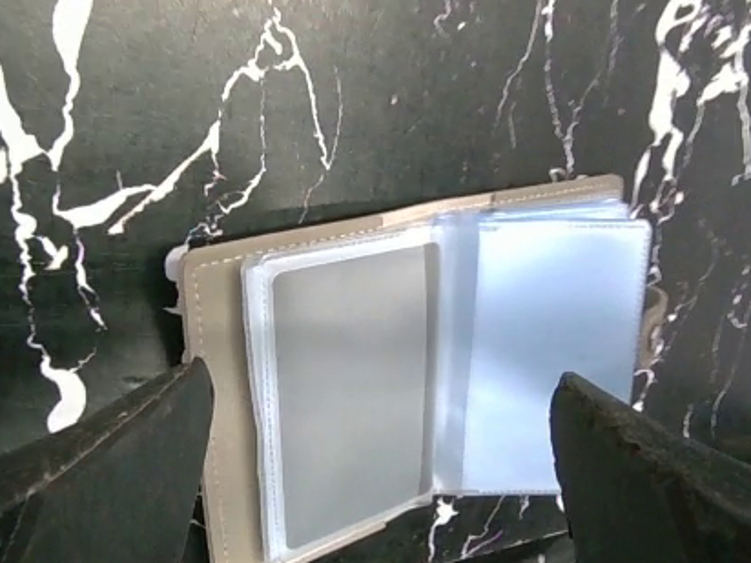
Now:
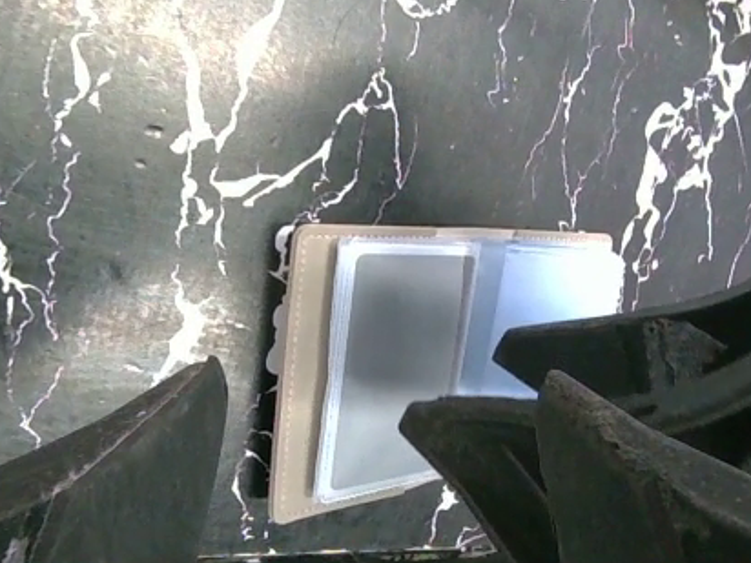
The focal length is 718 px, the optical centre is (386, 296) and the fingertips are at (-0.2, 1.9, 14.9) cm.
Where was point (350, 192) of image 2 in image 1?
[259, 186]
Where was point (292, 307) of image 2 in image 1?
[195, 354]
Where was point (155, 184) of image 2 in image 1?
out of view
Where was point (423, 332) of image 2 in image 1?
[381, 345]
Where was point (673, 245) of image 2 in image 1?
[701, 169]
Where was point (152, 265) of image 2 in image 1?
out of view
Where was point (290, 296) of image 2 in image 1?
[190, 341]
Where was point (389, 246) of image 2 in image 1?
[316, 255]
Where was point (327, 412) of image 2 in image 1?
[265, 466]
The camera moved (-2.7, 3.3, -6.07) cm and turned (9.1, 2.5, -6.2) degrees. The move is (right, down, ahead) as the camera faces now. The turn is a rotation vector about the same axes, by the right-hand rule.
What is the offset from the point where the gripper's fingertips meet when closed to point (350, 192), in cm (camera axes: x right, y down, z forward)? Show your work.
In image 1: (259, 186)
Lens distortion: small
Corrected for the turn = (259, 186) rotated by (-9.1, -2.5, 6.2) degrees = (235, 286)
Disparity in x = 235 − 350 = -115 px
Pixels from centre = 235 − 386 = -151 px
Depth = (focal length × move right − pixels from centre × move ahead) ÷ disparity = (718 × (-2.7) − (-151) × (-6.07)) ÷ (-115) = (-1938.6 − 916.57) ÷ (-115) = -2855.17 ÷ (-115) = 24.8 cm
Right of the camera = (x − centre x) × depth ÷ focal length = (350 − 386) × 24.8 ÷ 718 = -1.2 cm
Down from the camera = (y − centre y) × depth ÷ focal length = (192 − 296) × 24.8 ÷ 718 = -3.6 cm
From the fingertips = (right, down, depth) − fingertips = (-1.2, -3.6, 24.8) − (-0.2, 1.9, 14.9) = (-1.0, -5.5, 9.9) cm
Would the fingertips close on that exact spot? no
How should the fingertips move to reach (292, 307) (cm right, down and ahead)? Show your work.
In image 1: (195, 354)
Lens distortion: small
Corrected for the turn = (195, 354) rotated by (-9.1, -2.5, 6.2) degrees = (144, 449)
Disparity in x = 144 − 292 = -148 px
Pixels from centre = 144 − 386 = -242 px
Depth = (focal length × move right − pixels from centre × move ahead) ÷ disparity = (718 × (-2.7) − (-242) × (-6.07)) ÷ (-148) = (-1938.6 − 1468.94) ÷ (-148) = -3407.54 ÷ (-148) = 23.0 cm
Right of the camera = (x − centre x) × depth ÷ focal length = (292 − 386) × 23.0 ÷ 718 = -3.0 cm
Down from the camera = (y − centre y) × depth ÷ focal length = (307 − 296) × 23.0 ÷ 718 = 0.4 cm
From the fingertips = (right, down, depth) − fingertips = (-3.0, 0.4, 23.0) − (-0.2, 1.9, 14.9) = (-2.8, -1.5, 8.1) cm
Would the fingertips close on that exact spot? no
